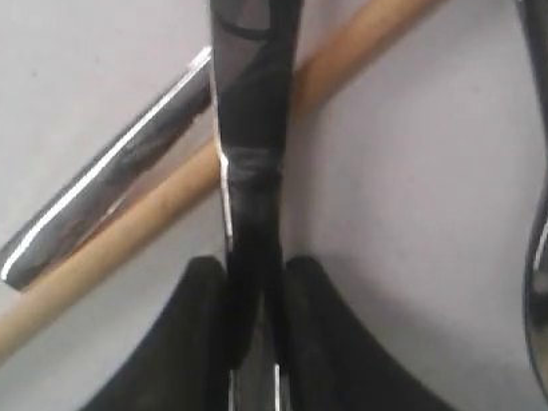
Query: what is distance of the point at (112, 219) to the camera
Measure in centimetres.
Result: It's roughly 12 centimetres from the lens.
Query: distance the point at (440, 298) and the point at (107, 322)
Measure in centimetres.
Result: Straight line: 6 centimetres.
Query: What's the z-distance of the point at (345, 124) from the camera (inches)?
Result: Maybe 4 inches.
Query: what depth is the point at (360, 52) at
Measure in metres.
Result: Somewhere near 0.11 metres.
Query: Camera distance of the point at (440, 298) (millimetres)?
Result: About 120 millimetres from the camera.
